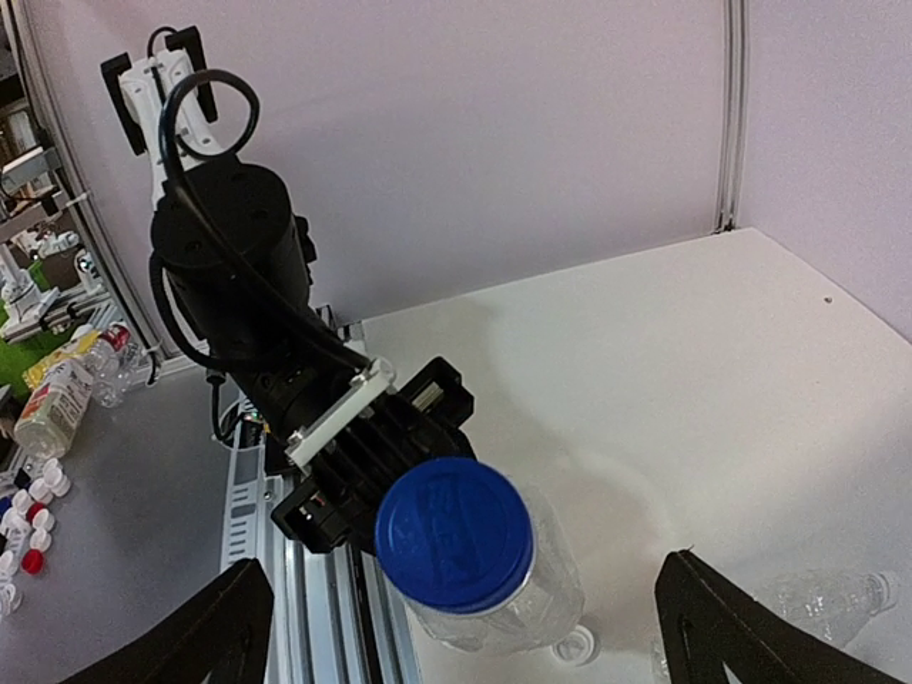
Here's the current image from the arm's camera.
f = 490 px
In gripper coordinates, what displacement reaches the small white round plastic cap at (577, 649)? 8.7 cm right, 24.5 cm down, 11.5 cm forward
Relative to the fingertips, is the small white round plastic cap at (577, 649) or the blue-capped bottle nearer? The blue-capped bottle
